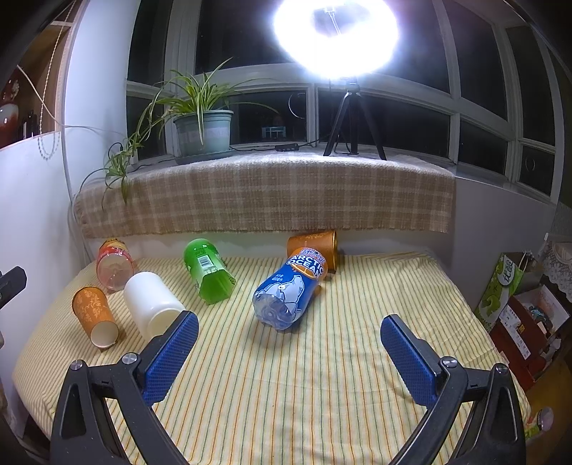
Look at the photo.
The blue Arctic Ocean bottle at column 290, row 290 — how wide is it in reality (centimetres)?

Around 5.8 centimetres across.

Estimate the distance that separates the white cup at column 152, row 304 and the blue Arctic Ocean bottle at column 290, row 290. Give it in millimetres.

It comes to 163 millimetres.

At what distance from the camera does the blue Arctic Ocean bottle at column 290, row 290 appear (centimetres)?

It's 25.4 centimetres away.

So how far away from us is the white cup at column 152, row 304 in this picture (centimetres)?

21.1 centimetres or so.

